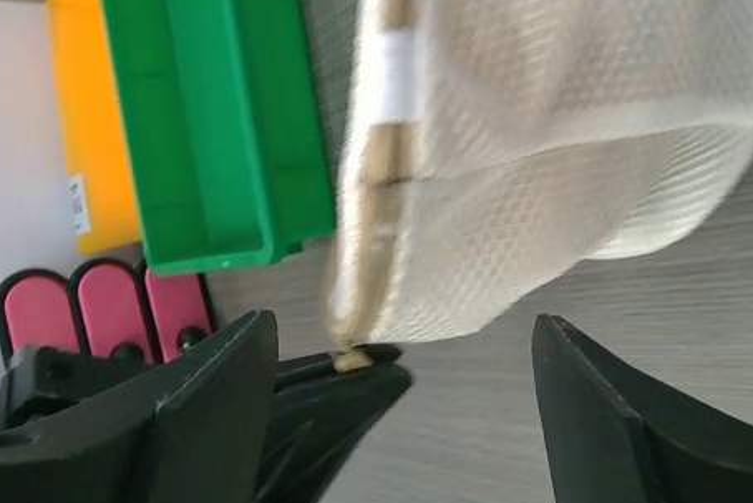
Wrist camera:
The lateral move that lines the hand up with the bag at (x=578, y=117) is 5.0 centimeters to the right.
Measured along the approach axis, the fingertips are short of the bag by 6.7 centimeters.
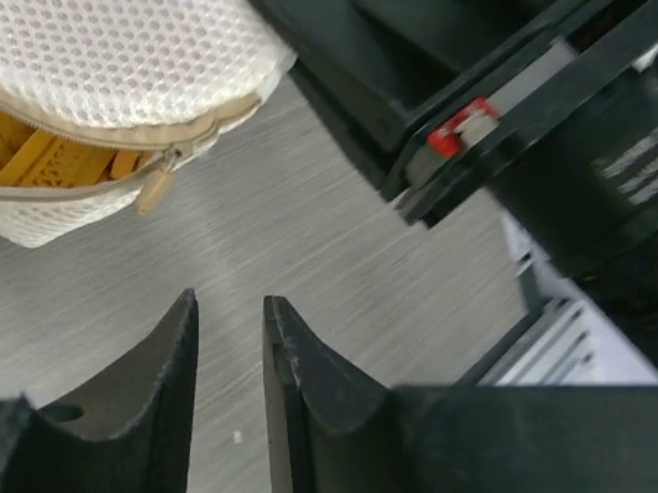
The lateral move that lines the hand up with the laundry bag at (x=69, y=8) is 5.0 centimeters to the left.
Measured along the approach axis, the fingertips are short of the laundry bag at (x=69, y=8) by 8.3 centimeters.
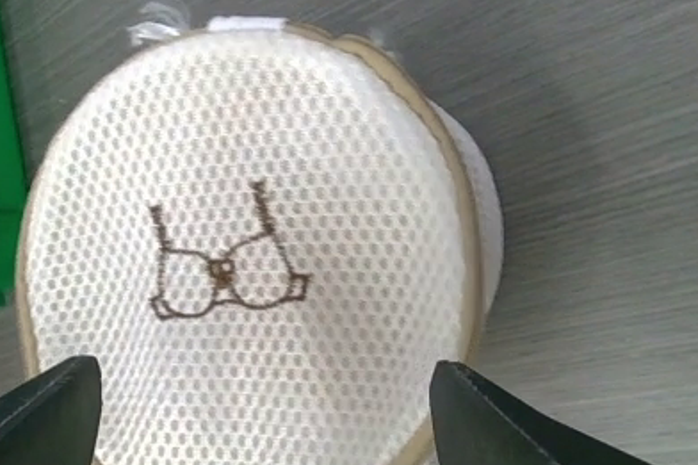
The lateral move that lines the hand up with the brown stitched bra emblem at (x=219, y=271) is 1.5 centimeters to the left.
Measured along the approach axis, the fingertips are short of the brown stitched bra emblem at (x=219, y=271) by 6.3 centimeters.
